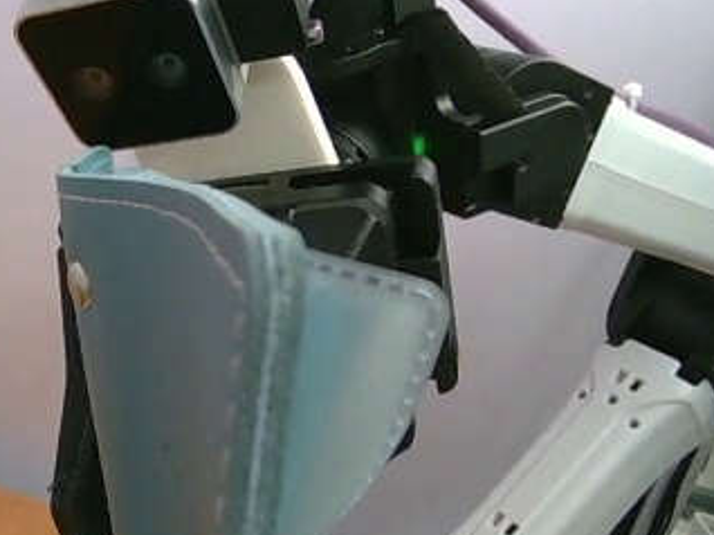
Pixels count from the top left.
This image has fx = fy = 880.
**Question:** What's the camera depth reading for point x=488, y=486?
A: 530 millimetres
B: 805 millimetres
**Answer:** B: 805 millimetres

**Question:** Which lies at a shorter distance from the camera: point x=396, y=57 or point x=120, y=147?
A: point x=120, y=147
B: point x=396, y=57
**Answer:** A: point x=120, y=147

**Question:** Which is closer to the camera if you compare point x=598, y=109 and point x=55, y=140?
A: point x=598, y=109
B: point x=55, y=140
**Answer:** A: point x=598, y=109

